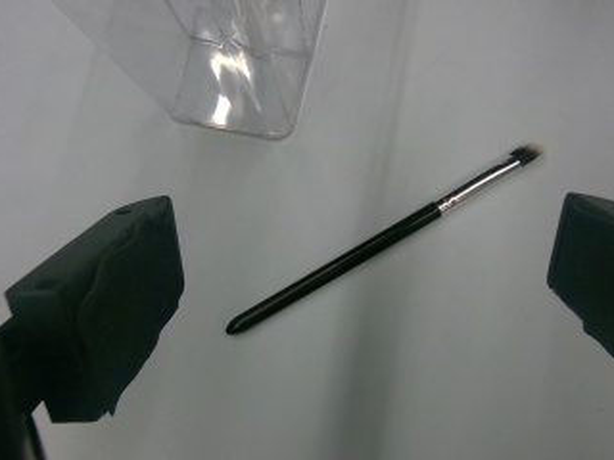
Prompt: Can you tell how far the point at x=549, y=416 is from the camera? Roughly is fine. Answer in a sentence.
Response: As far as I can tell, the point at x=549, y=416 is 16 cm from the camera.

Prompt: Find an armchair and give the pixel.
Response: I don't see an armchair.

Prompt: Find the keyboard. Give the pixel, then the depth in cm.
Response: No keyboard in view, so I can't say.

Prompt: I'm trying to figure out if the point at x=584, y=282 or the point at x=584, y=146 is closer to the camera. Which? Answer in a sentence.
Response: Between the point at x=584, y=282 and the point at x=584, y=146, the one closer to the camera is the point at x=584, y=282.

